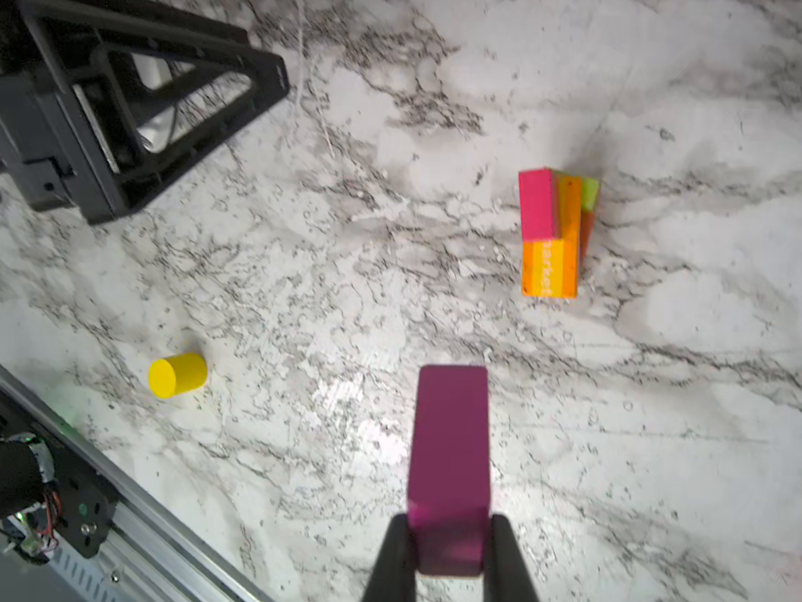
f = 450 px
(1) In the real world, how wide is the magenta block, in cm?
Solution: 1.5cm
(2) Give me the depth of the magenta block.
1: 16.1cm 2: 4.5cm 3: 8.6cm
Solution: 3
